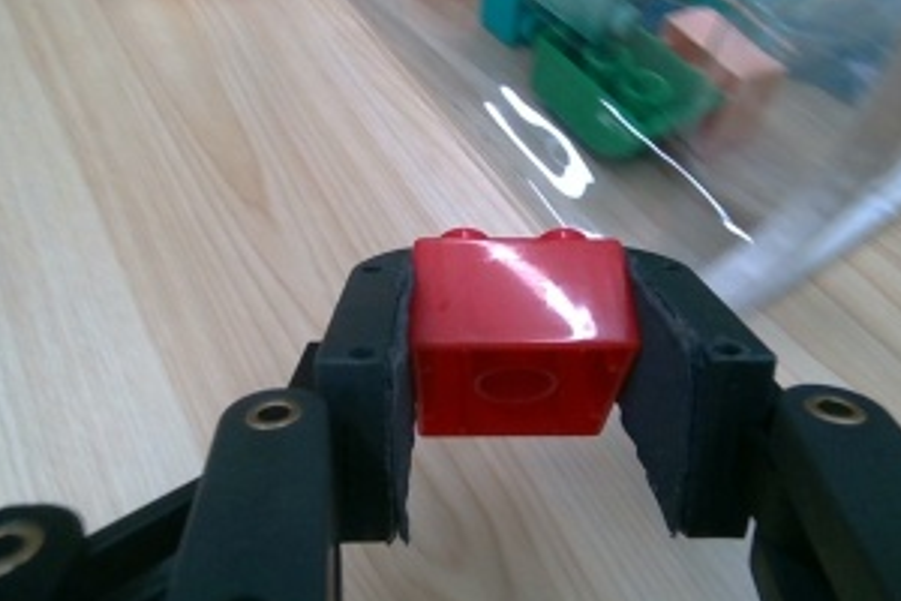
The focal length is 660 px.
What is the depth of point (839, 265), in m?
0.178
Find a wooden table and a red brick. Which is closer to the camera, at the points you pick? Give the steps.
Wooden table: at (10, 268), depth ~ 16.7 cm
Red brick: at (518, 338), depth ~ 8.4 cm
Compare the depths: 8.4 < 16.7
Answer: red brick
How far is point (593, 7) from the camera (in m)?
0.183
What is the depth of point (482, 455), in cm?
14.4
